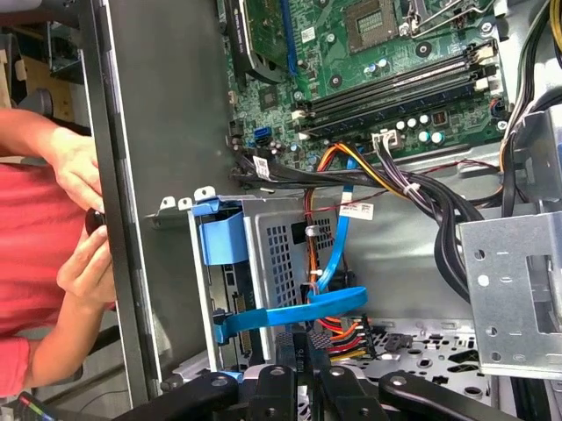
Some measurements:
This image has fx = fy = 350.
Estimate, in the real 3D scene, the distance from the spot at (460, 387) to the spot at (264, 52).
distance from the spot at (460, 387) to the spot at (264, 52) is roughly 281 millimetres

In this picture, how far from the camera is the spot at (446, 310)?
In camera coordinates, the spot at (446, 310) has a depth of 293 millimetres.

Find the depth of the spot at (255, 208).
Looking through the camera, the spot at (255, 208) is about 224 millimetres away.

